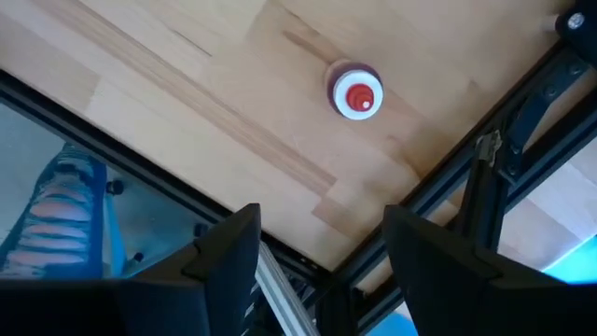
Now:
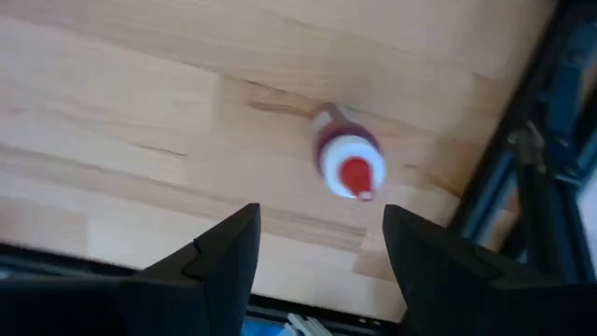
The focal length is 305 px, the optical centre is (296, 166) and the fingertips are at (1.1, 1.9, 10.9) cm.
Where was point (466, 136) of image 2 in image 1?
[446, 130]
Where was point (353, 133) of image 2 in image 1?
[365, 70]
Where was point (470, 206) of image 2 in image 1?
[426, 188]
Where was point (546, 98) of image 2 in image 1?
[515, 115]
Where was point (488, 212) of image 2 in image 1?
[438, 196]
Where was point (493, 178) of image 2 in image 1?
[452, 171]
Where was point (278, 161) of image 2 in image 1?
[289, 91]
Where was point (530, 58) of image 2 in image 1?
[517, 83]
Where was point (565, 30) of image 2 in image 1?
[549, 67]
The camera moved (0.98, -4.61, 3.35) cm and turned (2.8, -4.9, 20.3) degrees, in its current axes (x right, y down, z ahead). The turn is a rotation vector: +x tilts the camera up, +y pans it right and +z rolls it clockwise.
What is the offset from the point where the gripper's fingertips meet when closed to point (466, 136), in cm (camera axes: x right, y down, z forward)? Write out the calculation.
In image 1: (446, 130)
Lens distortion: small
Without the rotation = (446, 130) rotated by (-2.8, 4.9, -20.3) degrees = (457, 87)
Disparity in y = 87 - 136 = -49 px
Pixels from centre = 87 - 166 = -79 px
Depth = (focal length * move down - pixels from centre * move ahead) / disparity = (305 * (-4.61) - (-79) * 3.35) / (-49) = (-1406.05 - (-264.65)) / (-49) = -1141.4 / (-49) = 23.3 cm
Right of the camera = (x - centre x) * depth / focal length = (466 - 296) * 23.3 / 305 = 13.0 cm
Down from the camera = (y - centre y) * depth / focal length = (136 - 166) * 23.3 / 305 = -2.3 cm
Offset = (right, down, depth) - fingertips = (13.0, -2.3, 23.3) - (1.1, 1.9, 10.9) = (11.9, -4.2, 12.4) cm
Between the fingers? no
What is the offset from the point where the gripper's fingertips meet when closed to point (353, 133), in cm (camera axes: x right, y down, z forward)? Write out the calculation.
In image 1: (365, 70)
Lens distortion: small
Without the rotation = (365, 70) rotated by (-2.8, 4.9, -20.3) degrees = (356, 62)
Disparity in y = 62 - 133 = -71 px
Pixels from centre = 62 - 166 = -104 px
Depth = (focal length * move down - pixels from centre * move ahead) / disparity = (305 * (-4.61) - (-104) * 3.35) / (-71) = (-1406.05 - (-348.4)) / (-71) = -1057.65 / (-71) = 14.9 cm
Right of the camera = (x - centre x) * depth / focal length = (353 - 296) * 14.9 / 305 = 2.8 cm
Down from the camera = (y - centre y) * depth / focal length = (133 - 166) * 14.9 / 305 = -1.6 cm
Offset = (right, down, depth) - fingertips = (2.8, -1.6, 14.9) - (1.1, 1.9, 10.9) = (1.7, -3.5, 4.0) cm
Between the fingers? no
